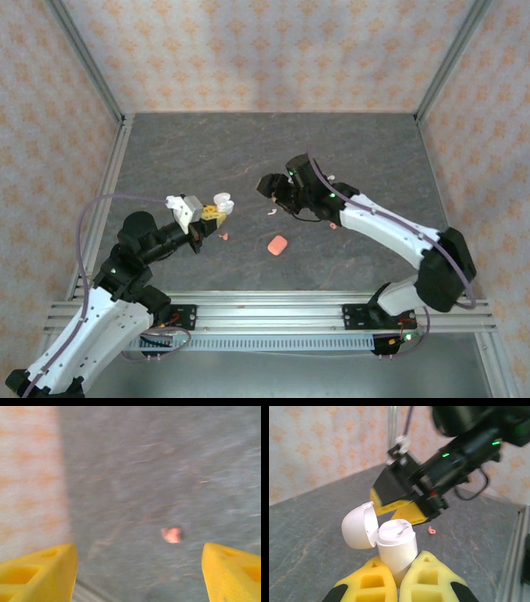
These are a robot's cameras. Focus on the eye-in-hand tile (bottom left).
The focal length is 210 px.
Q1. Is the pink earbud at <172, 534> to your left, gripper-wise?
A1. No.

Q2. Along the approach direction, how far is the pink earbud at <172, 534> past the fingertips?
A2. 6.5 inches.

